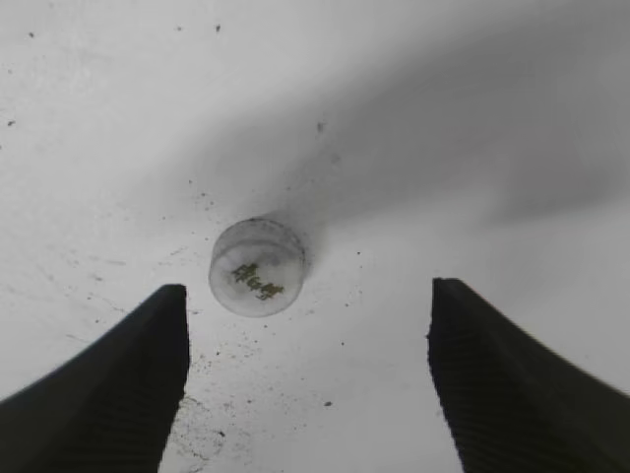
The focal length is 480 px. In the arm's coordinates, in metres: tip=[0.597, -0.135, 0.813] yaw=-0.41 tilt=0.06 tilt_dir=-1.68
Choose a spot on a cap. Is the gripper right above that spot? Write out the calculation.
Cap: at (257, 267)
Spot straight below the gripper: (309, 254)
Error right in the image ≈ -0.015 m
Error up in the image ≈ 0.000 m
Image right, in the arm's axes = (cos(yaw), sin(yaw)) = (cos(-0.41), sin(-0.41)) = (0.917, -0.399)
Image up, in the arm's axes = (-sin(yaw), cos(yaw)) = (0.399, 0.917)
Move = error right · image right + error up · image up = -0.015 · (0.917, -0.399) + 0.000 · (0.399, 0.917) = (-0.014, 0.006) m
Goal = tip + move = (0.597, -0.135) + (-0.014, 0.006) = (0.583, -0.129) m
Length of the move = √((-0.014)² + 0.006²) = 0.015 m
Lined up (within 0.02 m)? 0.015 < 0.02, so yes
